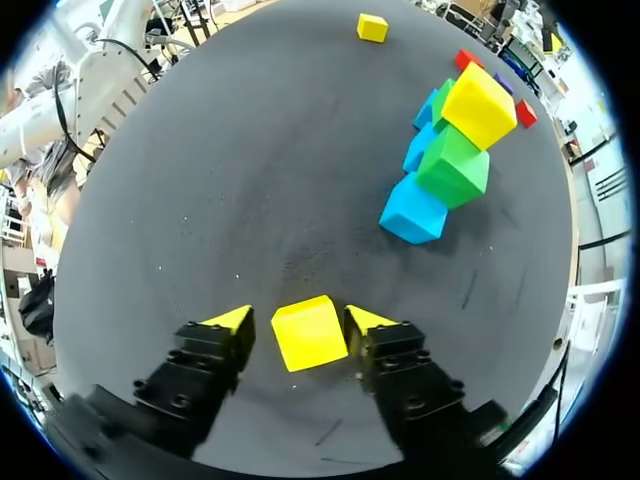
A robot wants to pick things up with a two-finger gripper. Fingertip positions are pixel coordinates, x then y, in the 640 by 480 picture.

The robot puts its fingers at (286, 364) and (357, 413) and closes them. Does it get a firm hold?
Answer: No

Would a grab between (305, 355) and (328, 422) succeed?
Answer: No

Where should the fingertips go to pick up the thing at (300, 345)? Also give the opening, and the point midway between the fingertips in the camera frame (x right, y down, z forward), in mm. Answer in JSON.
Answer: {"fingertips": [[265, 338], [353, 311]], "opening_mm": 53, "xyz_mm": [2, 53, 112]}

